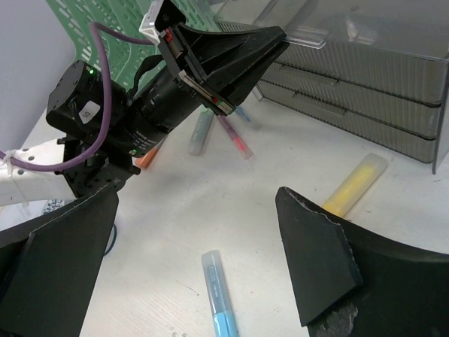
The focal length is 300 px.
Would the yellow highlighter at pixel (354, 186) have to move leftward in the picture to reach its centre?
Yes.
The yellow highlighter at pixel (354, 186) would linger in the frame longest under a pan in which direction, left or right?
Right.
